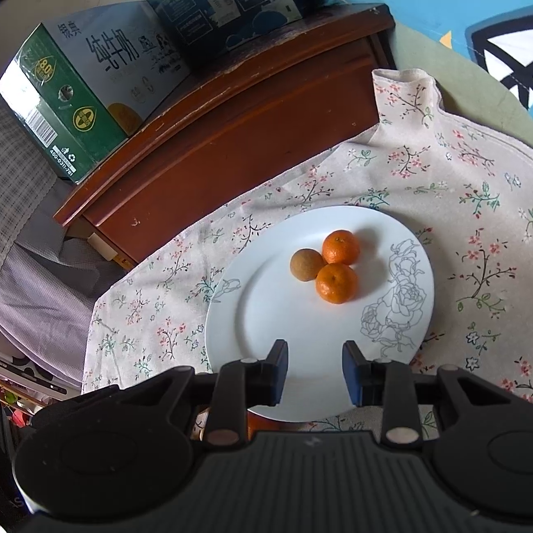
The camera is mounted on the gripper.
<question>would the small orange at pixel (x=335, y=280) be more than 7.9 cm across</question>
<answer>Nope.</answer>
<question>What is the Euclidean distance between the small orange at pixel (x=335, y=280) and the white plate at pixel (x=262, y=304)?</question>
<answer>8.2 cm.</answer>
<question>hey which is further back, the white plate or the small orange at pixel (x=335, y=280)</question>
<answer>The white plate.</answer>
